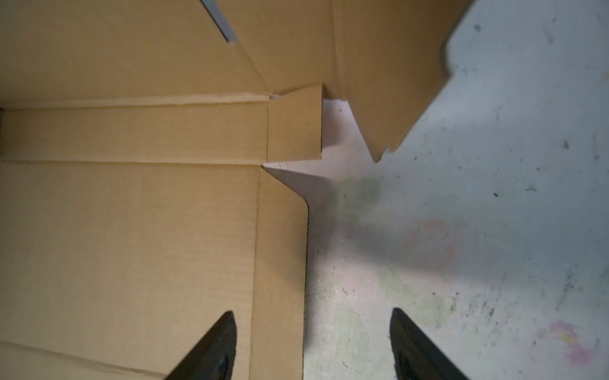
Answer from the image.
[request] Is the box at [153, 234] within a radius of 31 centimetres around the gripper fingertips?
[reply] Yes.
